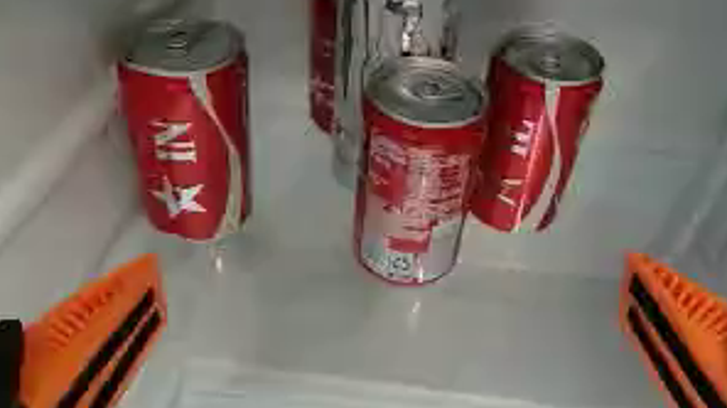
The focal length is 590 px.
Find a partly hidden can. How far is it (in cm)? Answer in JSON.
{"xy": [426, 104], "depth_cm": 25.4}
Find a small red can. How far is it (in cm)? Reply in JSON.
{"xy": [185, 67], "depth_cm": 25.5}
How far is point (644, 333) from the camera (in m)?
0.17
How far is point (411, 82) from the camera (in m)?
0.27
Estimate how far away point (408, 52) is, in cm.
28.7
